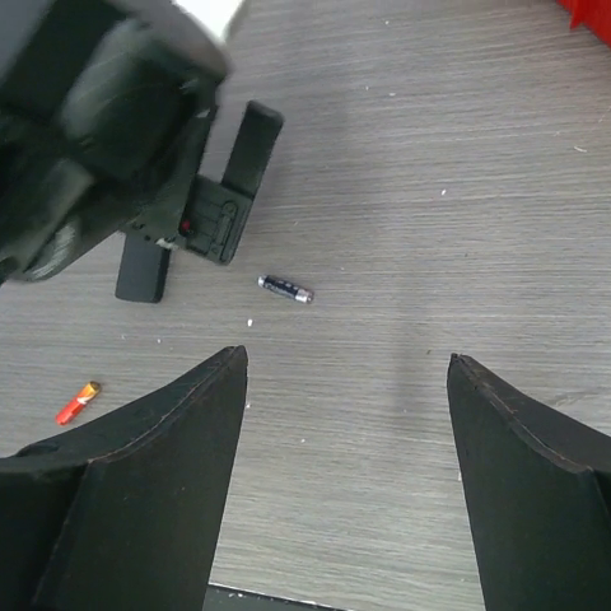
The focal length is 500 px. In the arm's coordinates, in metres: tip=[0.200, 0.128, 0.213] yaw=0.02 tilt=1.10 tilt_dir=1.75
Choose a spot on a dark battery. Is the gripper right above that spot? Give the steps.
Dark battery: pixel (271, 283)
Spot straight below the gripper: (436, 388)
Gap right in the picture: about -0.118 m
Gap up in the picture: about 0.077 m
Picture right, in the arm's axes = (cos(yaw), sin(yaw)) = (cos(0.02), sin(0.02)) = (1.000, 0.020)
Picture up, in the arm's axes = (-sin(yaw), cos(yaw)) = (-0.020, 1.000)
Move = gap right * picture right + gap up * picture up = -0.118 * (1.000, 0.020) + 0.077 * (-0.020, 1.000) = (-0.120, 0.075) m
Target = tip + move = (0.200, 0.128) + (-0.120, 0.075) = (0.080, 0.203) m
Length of the move = sqrt((-0.120)^2 + 0.075^2) = 0.142 m
Lined up (within 0.02 m)? 0.142 >= 0.02, so no
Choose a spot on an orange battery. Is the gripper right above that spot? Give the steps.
Orange battery: pixel (91, 391)
Spot straight below the gripper: (436, 388)
Gap right in the picture: about -0.271 m
Gap up in the picture: about -0.003 m
Picture right, in the arm's axes = (cos(yaw), sin(yaw)) = (cos(0.02), sin(0.02)) = (1.000, 0.020)
Picture up, in the arm's axes = (-sin(yaw), cos(yaw)) = (-0.020, 1.000)
Move = gap right * picture right + gap up * picture up = -0.271 * (1.000, 0.020) + (-0.003) * (-0.020, 1.000) = (-0.271, -0.008) m
Target = tip + move = (0.200, 0.128) + (-0.271, -0.008) = (-0.071, 0.120) m
Length of the move = sqrt((-0.271)^2 + (-0.008)^2) = 0.271 m
Lined up (within 0.02 m)? 0.271 >= 0.02, so no
